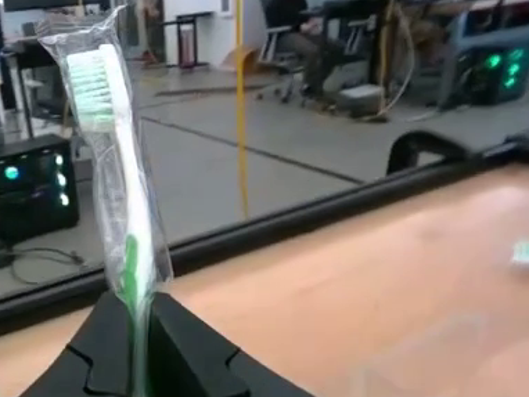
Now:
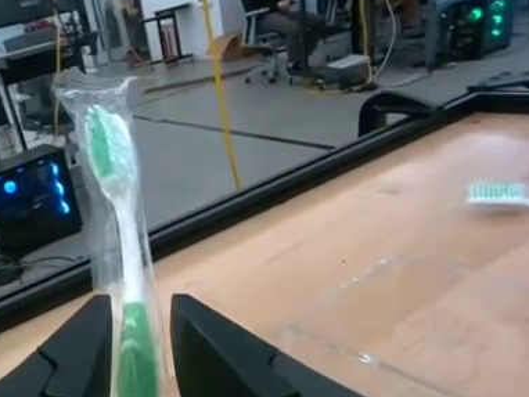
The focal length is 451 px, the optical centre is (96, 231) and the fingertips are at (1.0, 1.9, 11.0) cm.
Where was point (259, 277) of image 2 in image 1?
[284, 310]
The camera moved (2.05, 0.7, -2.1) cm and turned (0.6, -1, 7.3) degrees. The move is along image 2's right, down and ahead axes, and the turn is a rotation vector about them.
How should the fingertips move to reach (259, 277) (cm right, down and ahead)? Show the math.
In image 1: (284, 310)
Lens distortion: small
Corrected for the turn = (284, 310) rotated by (-0.6, 1, -7.3) degrees = (303, 290)
Parallax in x = 303 - 259 = 44 px
Pixels from centre = 303 - 96 = 207 px
Depth = (focal length · move right - pixels from centre · move ahead) / parallax = (451 · 2.05 - 207 · (-2.1)) / 44 = (924.55 - (-434.7)) / 44 = 1359.25 / 44 = 30.9 cm
Right of the camera = (x - centre x) · depth / focal length = (259 - 96) · 30.9 / 451 = 11.2 cm
Down from the camera = (y - centre y) · depth / focal length = (277 - 231) · 30.9 / 451 = 3.2 cm
From the fingertips = (right, down, depth) - fingertips = (11.2, 3.2, 30.9) - (1.0, 1.9, 11.0) = (10.2, 1.3, 19.9) cm
Would closing now pinch that exact spot? no
